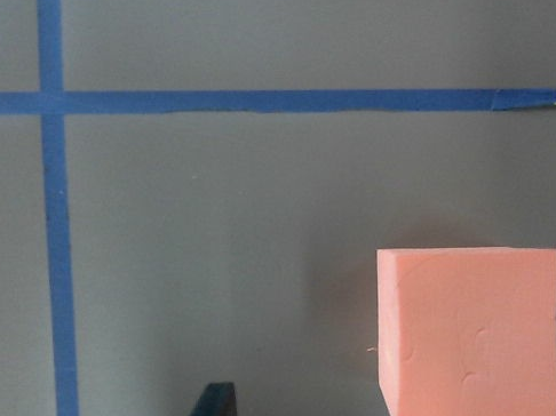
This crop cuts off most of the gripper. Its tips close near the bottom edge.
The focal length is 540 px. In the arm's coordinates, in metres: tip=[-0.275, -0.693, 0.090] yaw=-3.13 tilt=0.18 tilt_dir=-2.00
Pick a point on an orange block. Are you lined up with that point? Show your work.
Orange block: at (468, 356)
Where the gripper would land: (383, 369)
Offset right in the image: about 0.028 m
Offset up in the image: about 0.007 m
Image right, in the arm's axes = (cos(yaw), sin(yaw)) = (cos(-3.13), sin(-3.13)) = (-1.000, -0.012)
Image up, in the arm's axes = (-sin(yaw), cos(yaw)) = (0.012, -1.000)
Move = offset right * image right + offset up * image up = 0.028 * (-1.000, -0.012) + 0.007 * (0.012, -1.000) = (-0.028, -0.007) m
Target = tip + move = (-0.275, -0.693) + (-0.028, -0.007) = (-0.303, -0.700) m
Distance to move = sqrt((-0.028)^2 + (-0.007)^2) = 0.029 m
Lined up (within 0.02 m)? 0.029 >= 0.02, so no
